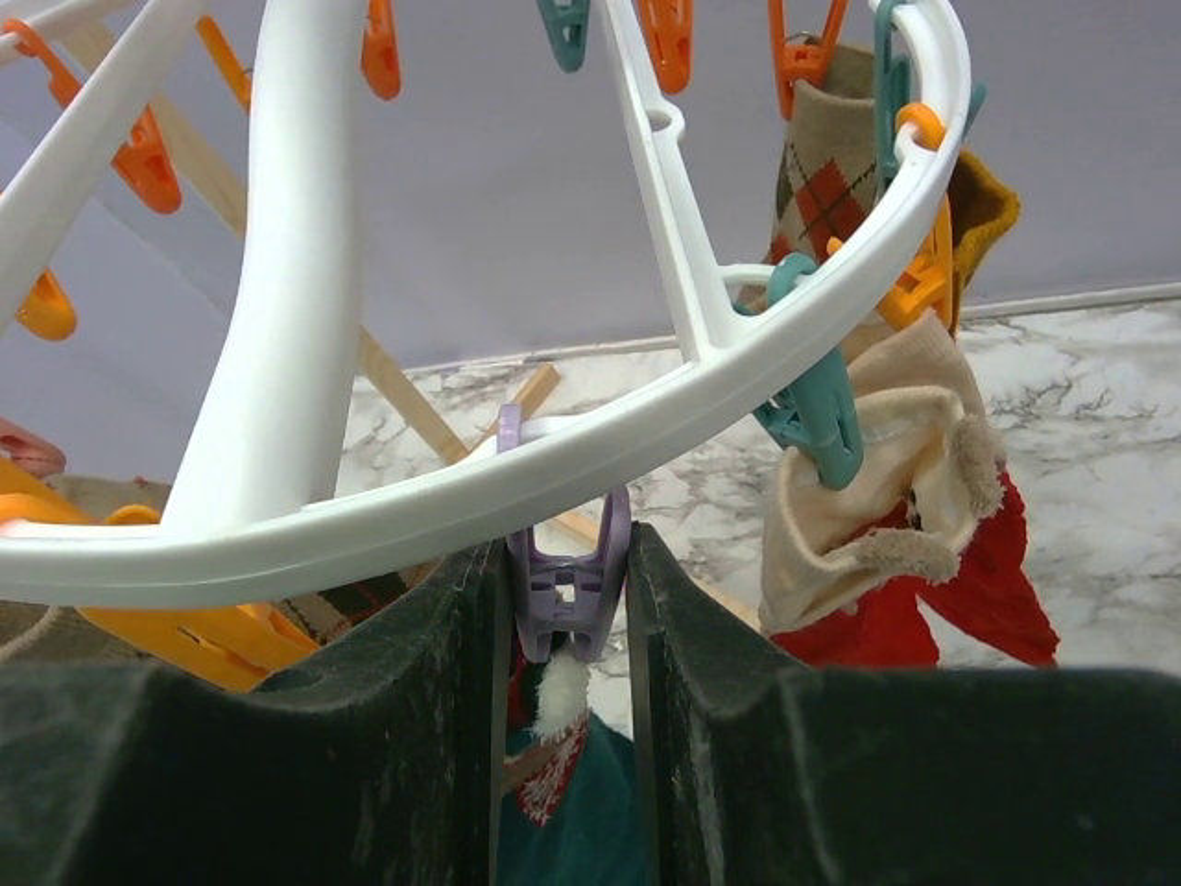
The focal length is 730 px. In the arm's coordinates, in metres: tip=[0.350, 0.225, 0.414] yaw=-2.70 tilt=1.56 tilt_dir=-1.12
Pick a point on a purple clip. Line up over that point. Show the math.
Purple clip: pixel (584, 617)
Spot straight below the gripper: (830, 868)
Offset right in the image ≈ 0.003 m
Offset up in the image ≈ -0.016 m (as if seen from straight overhead; perspective puts the point's pixel above the landing spot)
Image right, in the arm's axes = (cos(yaw), sin(yaw)) = (cos(-2.70), sin(-2.70)) = (-0.904, -0.427)
Image up, in the arm's axes = (-sin(yaw), cos(yaw)) = (0.427, -0.904)
Move = offset right × image right + offset up × image up = 0.003 × (-0.904, -0.427) + (-0.016) × (0.427, -0.904) = (-0.010, 0.013) m
Goal = tip + move = (0.350, 0.225) + (-0.010, 0.013) = (0.340, 0.238) m
Length of the move = √((-0.010)² + 0.013²) = 0.016 m
Lined up before the move (within 0.02 m)? 0.016 < 0.02, so yes
